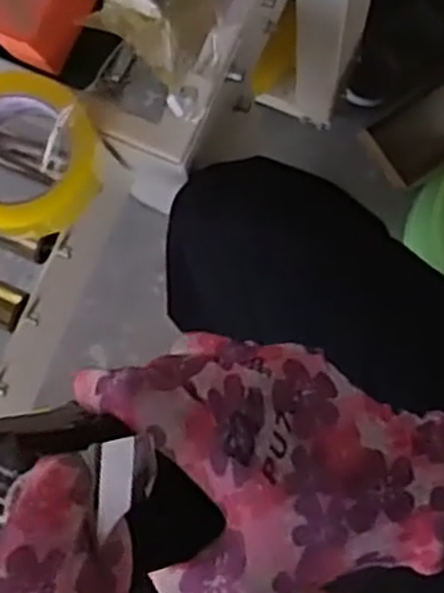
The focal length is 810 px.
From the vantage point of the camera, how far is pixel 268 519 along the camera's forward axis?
1.030 ft

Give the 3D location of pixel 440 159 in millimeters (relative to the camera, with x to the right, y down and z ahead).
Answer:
(329, -205, 1189)

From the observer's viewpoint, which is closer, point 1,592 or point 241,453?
point 1,592

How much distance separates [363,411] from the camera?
33.6 centimetres

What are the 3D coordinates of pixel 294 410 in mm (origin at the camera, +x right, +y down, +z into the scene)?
(29, 43, 319)

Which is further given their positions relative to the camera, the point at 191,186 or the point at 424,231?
the point at 424,231

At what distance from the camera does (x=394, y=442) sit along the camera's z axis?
1.092ft

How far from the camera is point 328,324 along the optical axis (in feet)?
1.985

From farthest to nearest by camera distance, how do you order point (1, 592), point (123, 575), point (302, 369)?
point (302, 369) → point (123, 575) → point (1, 592)

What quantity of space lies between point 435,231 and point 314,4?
40.1 centimetres

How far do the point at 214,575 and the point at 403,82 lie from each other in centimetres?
96.3

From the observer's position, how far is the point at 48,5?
55.2 centimetres

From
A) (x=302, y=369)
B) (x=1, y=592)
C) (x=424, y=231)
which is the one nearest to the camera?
(x=1, y=592)

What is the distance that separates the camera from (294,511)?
12.35 inches

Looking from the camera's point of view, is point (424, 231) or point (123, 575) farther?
point (424, 231)

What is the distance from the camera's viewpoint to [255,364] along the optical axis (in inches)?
13.06

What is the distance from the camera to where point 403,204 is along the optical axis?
1.222 meters

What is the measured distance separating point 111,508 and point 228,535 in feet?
0.257

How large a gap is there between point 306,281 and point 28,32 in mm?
271

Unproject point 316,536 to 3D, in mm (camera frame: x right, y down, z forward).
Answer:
(36, 90, 317)

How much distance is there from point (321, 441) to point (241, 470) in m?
0.034

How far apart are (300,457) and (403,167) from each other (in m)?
0.954

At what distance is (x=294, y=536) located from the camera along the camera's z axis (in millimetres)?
317
